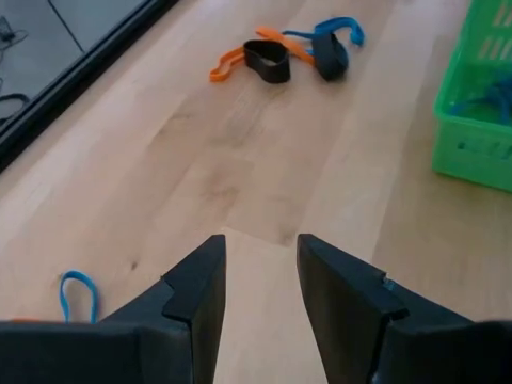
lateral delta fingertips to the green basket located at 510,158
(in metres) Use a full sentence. The off-center distance of the green basket located at 510,158 from the gripper centerline is 0.140 metres to the right.
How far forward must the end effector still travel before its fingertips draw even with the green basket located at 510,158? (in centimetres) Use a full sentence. Measured along the approach axis, the fingertips are short of the green basket located at 510,158 by 8.4 centimetres.
